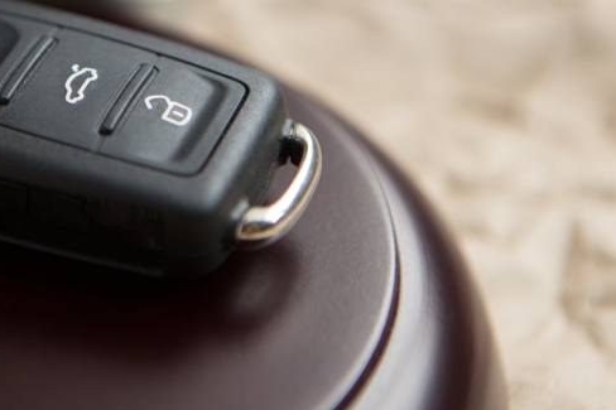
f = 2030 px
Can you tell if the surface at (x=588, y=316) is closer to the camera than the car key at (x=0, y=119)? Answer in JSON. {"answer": false}
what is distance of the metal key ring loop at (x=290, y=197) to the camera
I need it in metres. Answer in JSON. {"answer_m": 0.272}
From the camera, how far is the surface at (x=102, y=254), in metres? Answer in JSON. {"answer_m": 0.273}
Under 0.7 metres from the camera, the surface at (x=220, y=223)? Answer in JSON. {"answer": true}
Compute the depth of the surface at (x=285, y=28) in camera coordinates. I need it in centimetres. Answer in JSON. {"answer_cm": 41.2}
